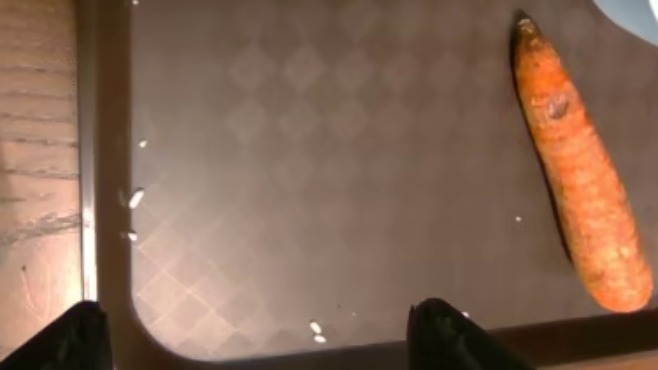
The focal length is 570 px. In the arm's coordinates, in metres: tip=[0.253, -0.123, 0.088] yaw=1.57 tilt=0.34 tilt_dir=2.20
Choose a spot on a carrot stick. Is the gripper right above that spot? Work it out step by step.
Carrot stick: at (588, 190)
Where the gripper would land: (171, 156)
Offset right in the picture ≈ 0.150 m
Offset up in the picture ≈ -0.017 m
Picture right, in the arm's axes = (cos(yaw), sin(yaw)) = (cos(1.57), sin(1.57)) = (0.001, 1.000)
Picture up, in the arm's axes = (-sin(yaw), cos(yaw)) = (-1.000, 0.001)
Move = offset right · picture right + offset up · picture up = 0.150 · (0.001, 1.000) + (-0.017) · (-1.000, 0.001) = (0.017, 0.150) m
New position = tip + move = (0.253, -0.123) + (0.017, 0.150) = (0.270, 0.027) m
Distance to move = √(0.017² + 0.150²) = 0.151 m
Lined up (within 0.02 m)? 0.151 ≥ 0.02, so no
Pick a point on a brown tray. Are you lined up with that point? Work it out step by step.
Brown tray: at (299, 67)
Where the gripper would land: (171, 156)
Offset right in the picture ≈ 0.043 m
Offset up in the picture ≈ 0.028 m
Picture right, in the arm's axes = (cos(yaw), sin(yaw)) = (cos(1.57), sin(1.57)) = (0.001, 1.000)
Picture up, in the arm's axes = (-sin(yaw), cos(yaw)) = (-1.000, 0.001)
Move = offset right · picture right + offset up · picture up = 0.043 · (0.001, 1.000) + 0.028 · (-1.000, 0.001) = (-0.028, 0.043) m
New position = tip + move = (0.253, -0.123) + (-0.028, 0.043) = (0.225, -0.080) m
Distance to move = √((-0.028)² + 0.043²) = 0.051 m
Lined up (within 0.02 m)? 0.051 ≥ 0.02, so no
